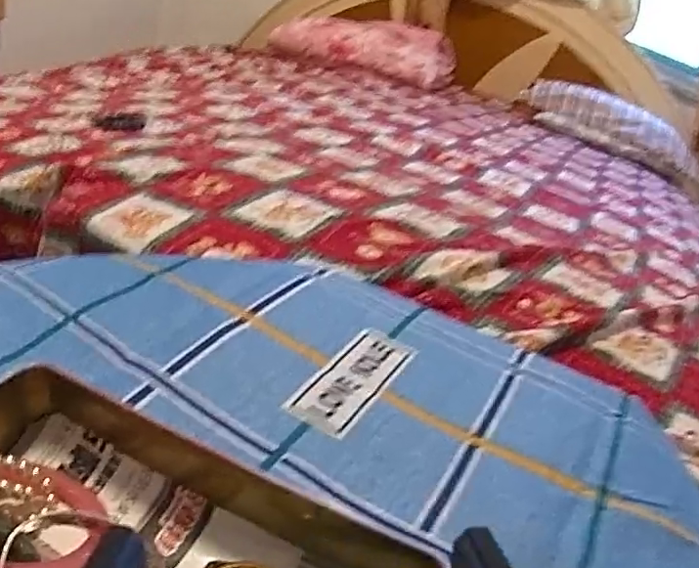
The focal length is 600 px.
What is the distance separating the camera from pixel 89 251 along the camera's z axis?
515 millimetres

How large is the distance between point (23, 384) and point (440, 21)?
219.6cm

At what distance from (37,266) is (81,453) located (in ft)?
0.604

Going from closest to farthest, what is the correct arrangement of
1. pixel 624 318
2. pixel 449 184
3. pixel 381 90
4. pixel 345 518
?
1. pixel 345 518
2. pixel 624 318
3. pixel 449 184
4. pixel 381 90

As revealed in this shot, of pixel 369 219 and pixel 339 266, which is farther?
pixel 369 219

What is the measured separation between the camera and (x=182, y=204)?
1.794 ft

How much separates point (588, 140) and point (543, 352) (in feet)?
4.953

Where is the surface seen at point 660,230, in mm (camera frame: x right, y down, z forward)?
(551, -114, 962)

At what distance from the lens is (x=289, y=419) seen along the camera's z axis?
29.3 centimetres

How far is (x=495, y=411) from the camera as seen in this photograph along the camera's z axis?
1.077 feet

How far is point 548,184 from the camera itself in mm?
1018

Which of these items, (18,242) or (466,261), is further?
(18,242)

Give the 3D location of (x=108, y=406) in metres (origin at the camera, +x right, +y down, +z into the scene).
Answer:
(-0.097, 0.048, 0.224)

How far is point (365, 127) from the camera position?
3.541ft

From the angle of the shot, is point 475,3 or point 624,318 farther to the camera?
point 475,3

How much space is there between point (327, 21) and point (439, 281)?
5.699ft

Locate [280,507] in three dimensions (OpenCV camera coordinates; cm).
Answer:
(-2.5, 8.1, 20.6)

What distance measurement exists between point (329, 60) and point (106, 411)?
1832mm

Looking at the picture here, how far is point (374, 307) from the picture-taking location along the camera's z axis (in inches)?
15.77

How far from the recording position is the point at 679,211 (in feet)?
4.137

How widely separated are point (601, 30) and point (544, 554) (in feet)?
6.965

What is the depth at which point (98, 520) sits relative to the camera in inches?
7.77

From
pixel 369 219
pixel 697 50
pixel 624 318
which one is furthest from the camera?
pixel 697 50
